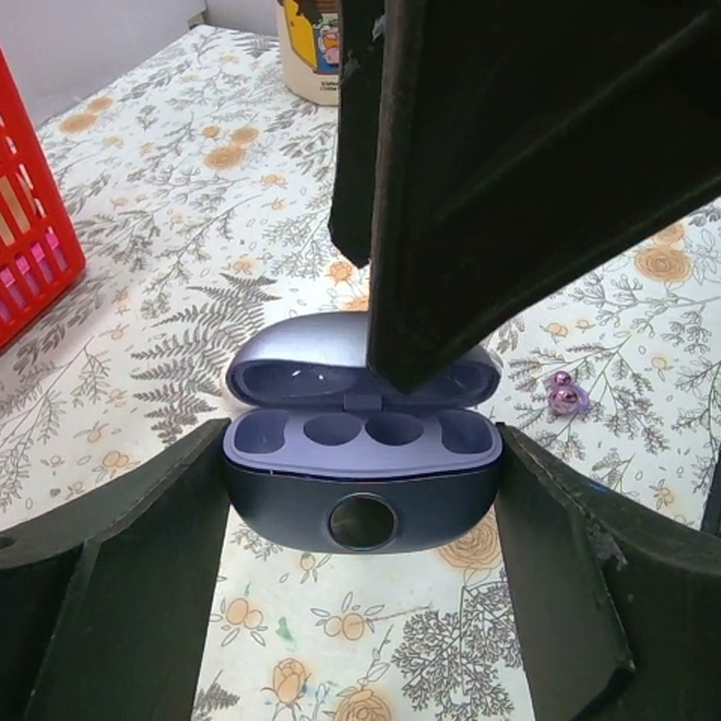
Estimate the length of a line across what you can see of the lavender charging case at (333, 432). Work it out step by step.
Real size ≈ 6.0 cm
Opposite edges: (226, 432), (497, 432)
Size in the image = 497 − 226 = 271 px
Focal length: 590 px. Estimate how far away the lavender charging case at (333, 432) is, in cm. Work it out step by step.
Depth = focal length × real size / size in the image = 590 × 6.0 / 271 = 13.1 cm
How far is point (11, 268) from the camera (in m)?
0.407
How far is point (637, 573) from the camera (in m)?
0.070
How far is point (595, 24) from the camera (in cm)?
8.4
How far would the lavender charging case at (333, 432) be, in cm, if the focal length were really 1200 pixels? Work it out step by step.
Depth = focal length × real size / size in the image = 1200 × 6.0 / 271 = 26.6 cm
